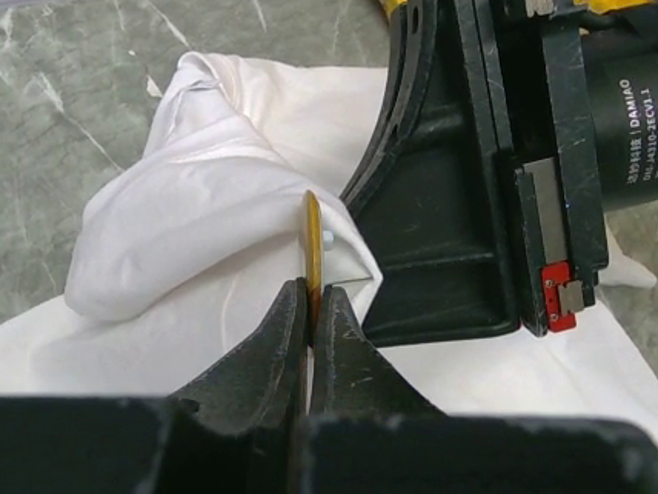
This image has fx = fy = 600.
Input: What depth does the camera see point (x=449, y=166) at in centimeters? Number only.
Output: 17.6
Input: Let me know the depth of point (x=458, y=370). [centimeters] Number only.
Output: 34.4
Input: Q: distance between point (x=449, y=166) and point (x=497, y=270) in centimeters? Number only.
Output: 3.3
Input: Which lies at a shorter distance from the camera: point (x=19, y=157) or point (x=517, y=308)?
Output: point (x=517, y=308)
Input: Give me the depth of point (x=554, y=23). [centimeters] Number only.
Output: 14.7
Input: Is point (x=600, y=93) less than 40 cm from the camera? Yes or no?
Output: Yes
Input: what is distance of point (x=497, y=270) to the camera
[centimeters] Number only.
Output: 17.4
